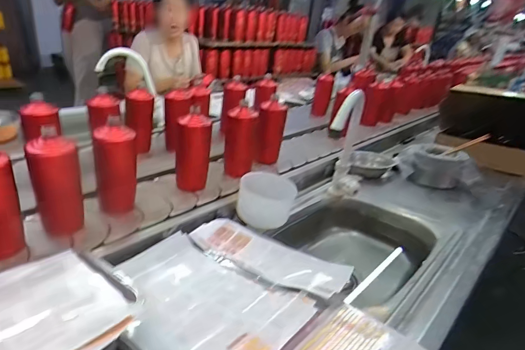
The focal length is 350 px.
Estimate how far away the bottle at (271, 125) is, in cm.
104.0
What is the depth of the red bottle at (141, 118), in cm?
102.3
